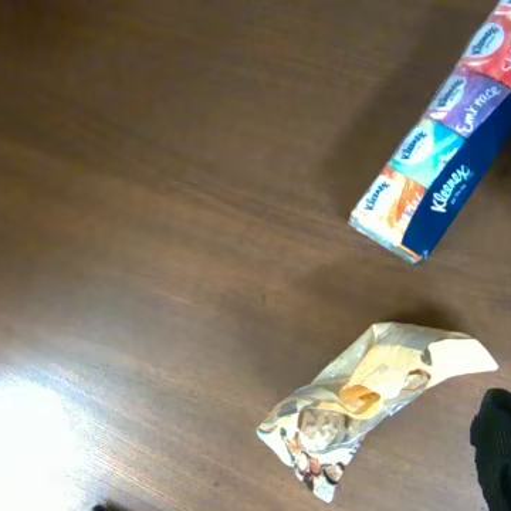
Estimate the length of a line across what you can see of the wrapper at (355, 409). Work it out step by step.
Physical size ~ 17.4 cm
Opposite edges: (287, 464), (453, 332)
Apparent size = sqrt((453 - 287)**2 + (464 - 332)**2) = 212 px
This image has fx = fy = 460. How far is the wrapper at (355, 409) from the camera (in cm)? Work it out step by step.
Depth = focal length * physical size / apparent size = 460 * 17.4 / 212 = 37.8 cm
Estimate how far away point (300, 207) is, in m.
0.460
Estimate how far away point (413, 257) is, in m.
0.390
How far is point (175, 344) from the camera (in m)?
0.464
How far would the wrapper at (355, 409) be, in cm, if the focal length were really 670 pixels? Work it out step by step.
Depth = focal length * physical size / apparent size = 670 * 17.4 / 212 = 55.0 cm
